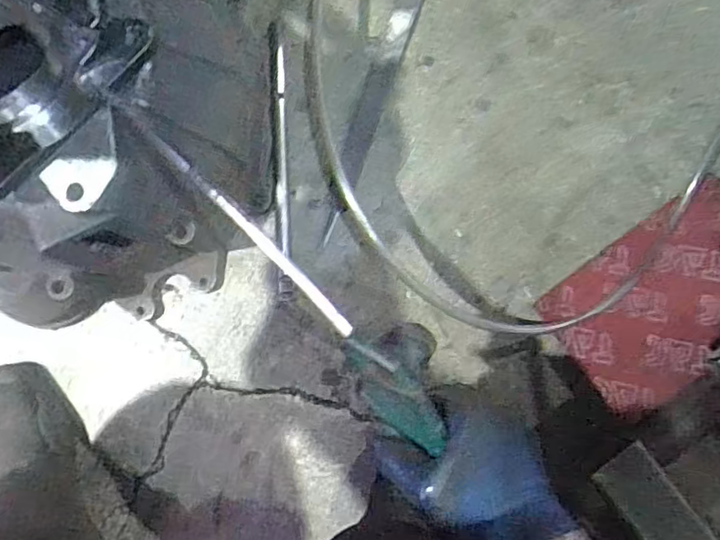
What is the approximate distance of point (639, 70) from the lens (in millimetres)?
614

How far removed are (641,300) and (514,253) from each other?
0.133 metres

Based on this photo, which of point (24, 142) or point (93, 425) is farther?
point (93, 425)

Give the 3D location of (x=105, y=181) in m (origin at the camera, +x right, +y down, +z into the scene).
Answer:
(-0.191, -0.067, 0.436)

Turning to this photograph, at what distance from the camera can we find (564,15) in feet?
2.045

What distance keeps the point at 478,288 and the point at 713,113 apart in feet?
1.006

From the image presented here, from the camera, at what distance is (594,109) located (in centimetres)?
60.9

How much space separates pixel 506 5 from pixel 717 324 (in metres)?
0.396

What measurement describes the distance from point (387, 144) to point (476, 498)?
15.45 inches

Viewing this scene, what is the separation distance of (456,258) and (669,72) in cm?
30.0

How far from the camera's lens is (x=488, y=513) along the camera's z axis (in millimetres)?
320

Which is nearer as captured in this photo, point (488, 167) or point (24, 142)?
point (24, 142)

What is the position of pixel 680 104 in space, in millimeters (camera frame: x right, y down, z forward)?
(339, -174, 611)

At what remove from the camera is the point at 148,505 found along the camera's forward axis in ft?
1.977

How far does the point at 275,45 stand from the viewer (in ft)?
2.034

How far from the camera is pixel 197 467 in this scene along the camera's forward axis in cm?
60.2

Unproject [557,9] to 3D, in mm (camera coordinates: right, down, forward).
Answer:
(213, -281, 625)

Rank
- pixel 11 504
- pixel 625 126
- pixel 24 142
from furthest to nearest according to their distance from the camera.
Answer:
pixel 625 126
pixel 11 504
pixel 24 142

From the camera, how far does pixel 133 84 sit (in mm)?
455

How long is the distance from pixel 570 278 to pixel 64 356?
0.537 metres

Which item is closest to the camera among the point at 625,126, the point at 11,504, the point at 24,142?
the point at 24,142

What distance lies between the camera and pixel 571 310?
22.84 inches

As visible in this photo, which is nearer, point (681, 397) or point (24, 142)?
point (24, 142)
